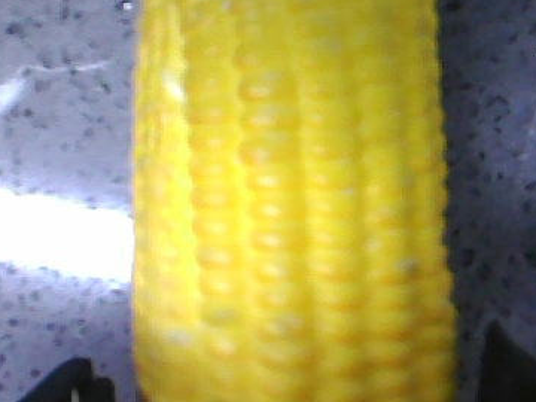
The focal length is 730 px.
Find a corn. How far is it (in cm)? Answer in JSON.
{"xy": [292, 313], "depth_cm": 9.0}
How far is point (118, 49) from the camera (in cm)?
13.7
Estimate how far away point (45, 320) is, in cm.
14.2
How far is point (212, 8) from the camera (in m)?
0.091
